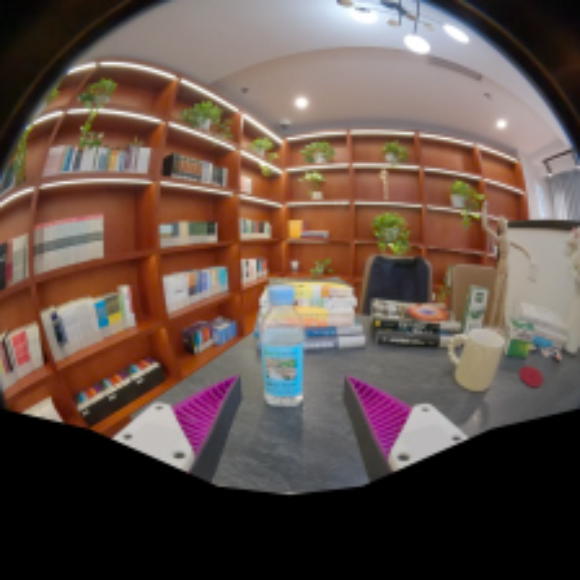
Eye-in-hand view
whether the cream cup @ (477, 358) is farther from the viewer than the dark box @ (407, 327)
No
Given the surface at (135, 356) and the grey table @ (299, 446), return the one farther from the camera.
The surface at (135, 356)
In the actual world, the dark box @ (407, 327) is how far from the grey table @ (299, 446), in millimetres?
372mm
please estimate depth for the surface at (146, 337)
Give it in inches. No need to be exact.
53in
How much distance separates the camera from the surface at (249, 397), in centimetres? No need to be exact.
30cm
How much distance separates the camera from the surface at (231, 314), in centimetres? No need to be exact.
207cm
